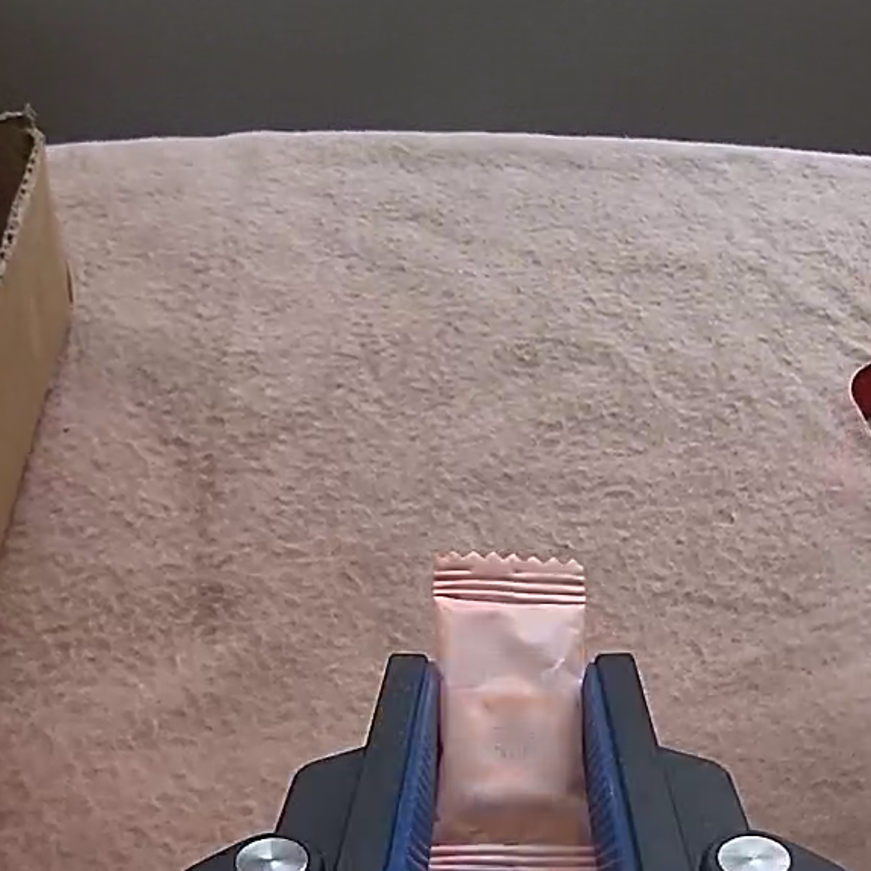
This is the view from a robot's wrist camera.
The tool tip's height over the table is 0.068 metres.
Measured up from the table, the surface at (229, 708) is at 0.000 metres.
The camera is 0.189 metres above the table.
